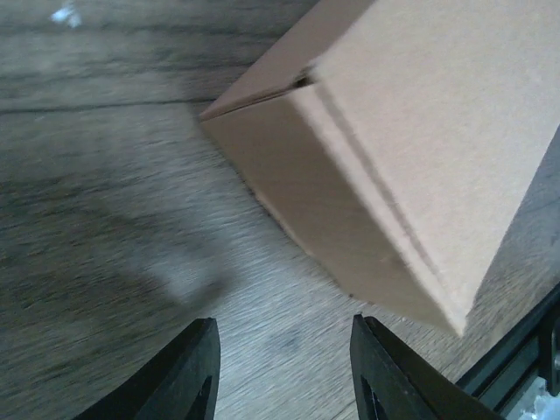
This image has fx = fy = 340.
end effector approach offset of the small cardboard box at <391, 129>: 0.007 meters.
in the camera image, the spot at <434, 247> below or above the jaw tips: Above.
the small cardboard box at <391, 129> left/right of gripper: Right.
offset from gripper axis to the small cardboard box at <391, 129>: Right by 0.024 meters, up by 0.056 meters.
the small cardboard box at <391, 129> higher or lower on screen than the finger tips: Higher.
